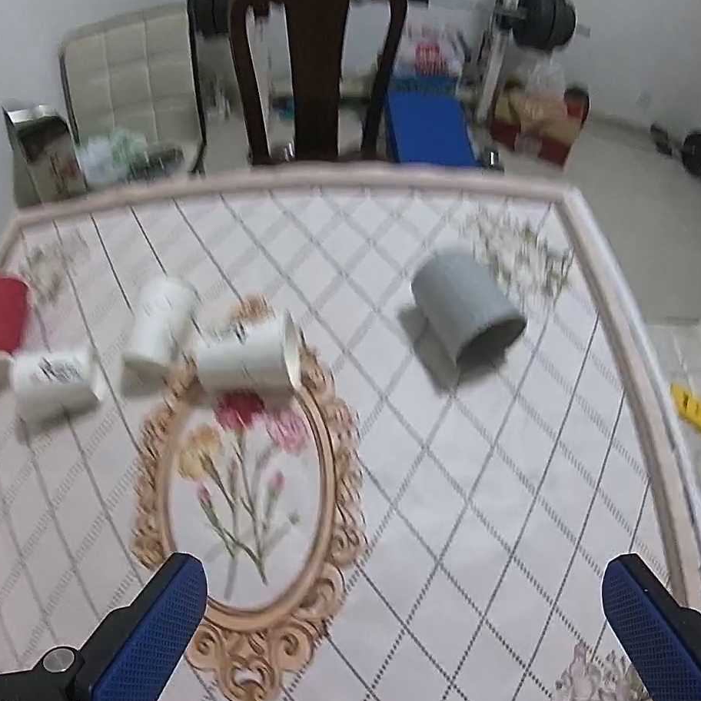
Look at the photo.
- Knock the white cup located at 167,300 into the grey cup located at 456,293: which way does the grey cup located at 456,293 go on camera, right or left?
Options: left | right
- right
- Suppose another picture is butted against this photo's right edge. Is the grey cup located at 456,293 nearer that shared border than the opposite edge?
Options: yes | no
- yes
